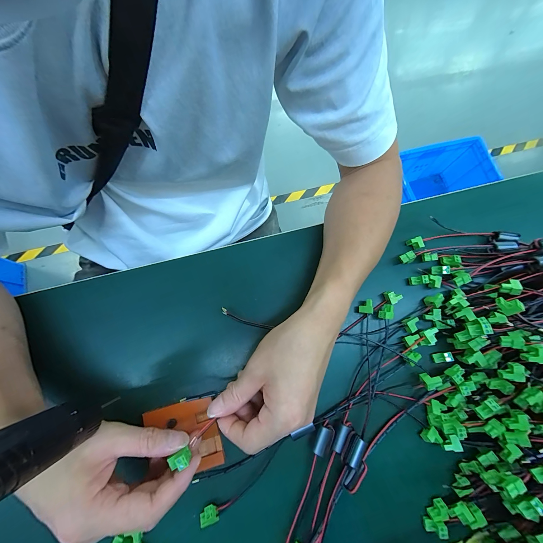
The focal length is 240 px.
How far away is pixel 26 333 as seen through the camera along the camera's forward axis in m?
0.272

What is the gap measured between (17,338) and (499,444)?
52.8 centimetres

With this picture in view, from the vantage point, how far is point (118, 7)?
0.131m

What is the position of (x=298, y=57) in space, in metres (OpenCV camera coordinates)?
(0.022, -0.174, 0.196)

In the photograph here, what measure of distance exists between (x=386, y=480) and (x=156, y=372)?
28.8cm

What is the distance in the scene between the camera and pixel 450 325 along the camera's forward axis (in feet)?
0.962

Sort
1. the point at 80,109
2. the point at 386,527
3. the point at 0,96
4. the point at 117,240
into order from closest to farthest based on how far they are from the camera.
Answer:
the point at 0,96 → the point at 80,109 → the point at 386,527 → the point at 117,240

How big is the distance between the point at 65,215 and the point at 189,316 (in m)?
0.178

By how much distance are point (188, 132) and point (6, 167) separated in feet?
0.468

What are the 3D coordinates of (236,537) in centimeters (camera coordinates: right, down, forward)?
(-3.7, 27.8, 25.1)

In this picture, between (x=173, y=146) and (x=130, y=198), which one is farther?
(x=130, y=198)

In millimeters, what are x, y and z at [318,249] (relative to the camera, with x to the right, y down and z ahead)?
(60, -28, 310)

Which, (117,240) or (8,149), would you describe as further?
(117,240)

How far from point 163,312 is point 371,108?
1.080 ft

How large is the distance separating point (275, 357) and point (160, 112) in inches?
8.64

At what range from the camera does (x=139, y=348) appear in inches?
11.71

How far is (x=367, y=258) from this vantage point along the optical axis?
25.0 cm

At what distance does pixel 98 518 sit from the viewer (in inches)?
6.46

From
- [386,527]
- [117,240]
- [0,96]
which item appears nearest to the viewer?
[0,96]

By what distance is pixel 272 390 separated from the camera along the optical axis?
0.203m

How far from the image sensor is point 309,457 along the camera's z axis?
0.880ft

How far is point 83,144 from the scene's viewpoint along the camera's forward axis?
204mm

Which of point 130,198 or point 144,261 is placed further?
point 144,261
